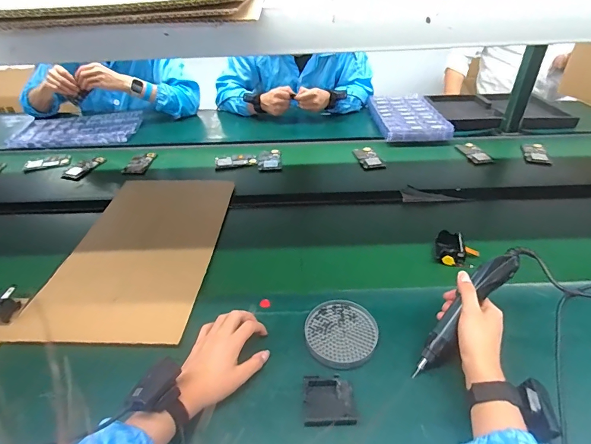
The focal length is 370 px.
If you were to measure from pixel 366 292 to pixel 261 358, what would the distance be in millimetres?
233

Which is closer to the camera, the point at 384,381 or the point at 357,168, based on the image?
the point at 384,381

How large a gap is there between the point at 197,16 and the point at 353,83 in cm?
115.0

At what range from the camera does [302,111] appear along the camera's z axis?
1.391 meters

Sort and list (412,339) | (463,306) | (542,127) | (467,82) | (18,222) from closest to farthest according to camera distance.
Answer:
(463,306)
(412,339)
(18,222)
(542,127)
(467,82)

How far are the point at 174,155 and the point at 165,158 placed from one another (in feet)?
0.117

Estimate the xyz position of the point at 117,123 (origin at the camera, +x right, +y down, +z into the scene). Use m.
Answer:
(-0.614, -0.339, 1.291)

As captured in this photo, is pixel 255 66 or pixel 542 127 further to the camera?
pixel 255 66

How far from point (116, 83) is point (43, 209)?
455mm

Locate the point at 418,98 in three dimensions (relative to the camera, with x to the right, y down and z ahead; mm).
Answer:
(458, -462, 1395)

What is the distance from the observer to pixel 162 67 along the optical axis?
1.336 metres

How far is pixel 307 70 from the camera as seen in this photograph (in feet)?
4.512

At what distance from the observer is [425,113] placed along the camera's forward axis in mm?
1280

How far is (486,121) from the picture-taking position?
1211 millimetres

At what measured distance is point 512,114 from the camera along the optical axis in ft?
3.790

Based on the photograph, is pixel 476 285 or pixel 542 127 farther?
pixel 542 127

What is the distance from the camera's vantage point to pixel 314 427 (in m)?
0.494

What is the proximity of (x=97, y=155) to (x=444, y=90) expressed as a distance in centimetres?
152.5

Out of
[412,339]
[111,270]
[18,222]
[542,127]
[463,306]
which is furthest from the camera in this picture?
[542,127]

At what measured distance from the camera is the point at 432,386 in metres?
0.538

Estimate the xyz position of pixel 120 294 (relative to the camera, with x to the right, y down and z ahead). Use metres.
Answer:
(-0.317, 0.132, 0.677)

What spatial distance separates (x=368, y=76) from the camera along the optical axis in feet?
4.620

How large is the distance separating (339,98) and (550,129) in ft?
2.265
